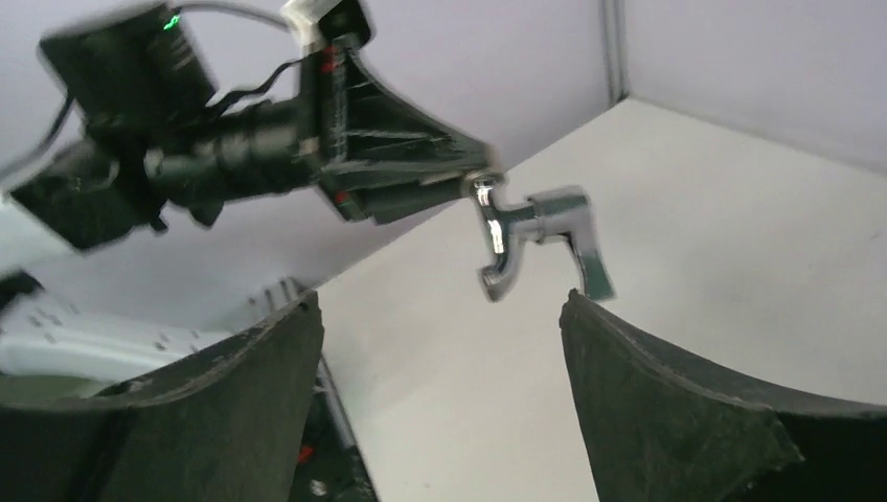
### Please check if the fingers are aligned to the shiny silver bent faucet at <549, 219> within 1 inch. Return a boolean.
False

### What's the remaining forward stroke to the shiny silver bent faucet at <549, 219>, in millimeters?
91 millimeters

